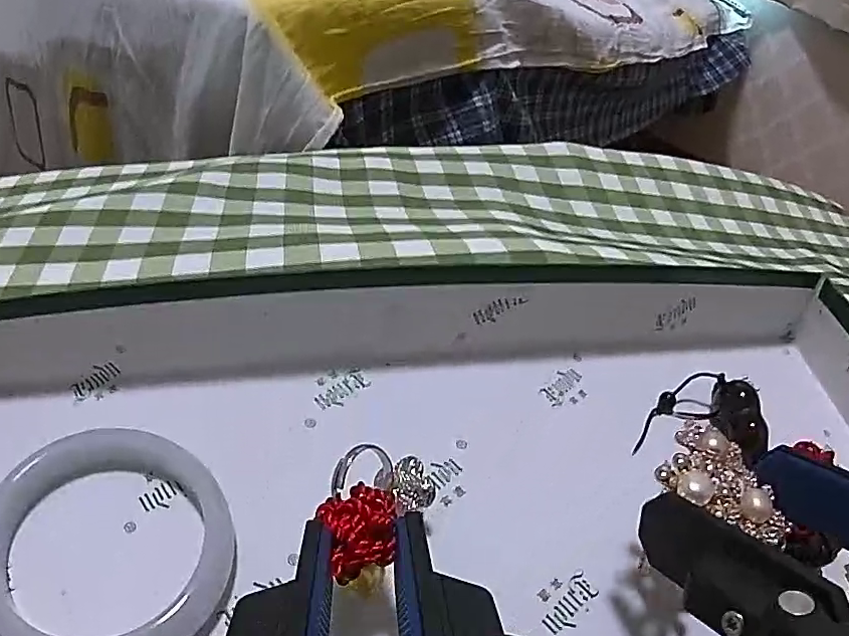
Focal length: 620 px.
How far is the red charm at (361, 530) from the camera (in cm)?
12.9
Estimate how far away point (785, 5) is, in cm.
100.7
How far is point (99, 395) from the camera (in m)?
0.178
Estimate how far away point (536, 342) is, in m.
0.201
